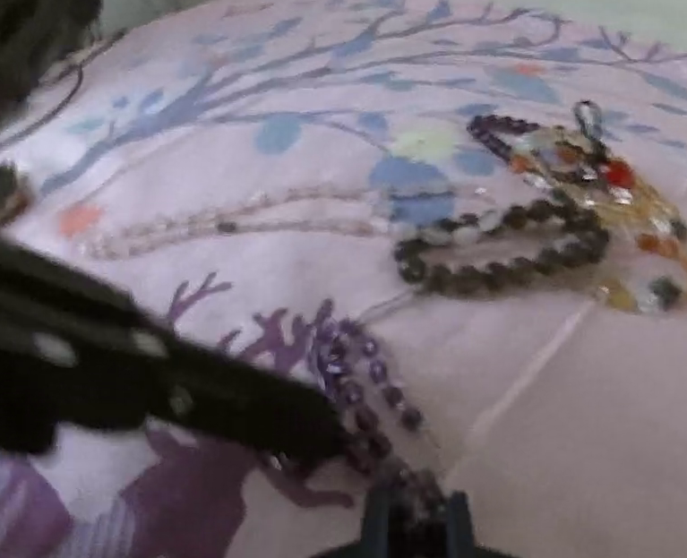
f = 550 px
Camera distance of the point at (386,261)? About 19.8 cm.
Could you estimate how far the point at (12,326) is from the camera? The point at (12,326) sits about 8.3 cm away.
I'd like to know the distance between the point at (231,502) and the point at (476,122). About 21.5 cm.
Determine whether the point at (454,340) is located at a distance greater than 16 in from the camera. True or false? False.
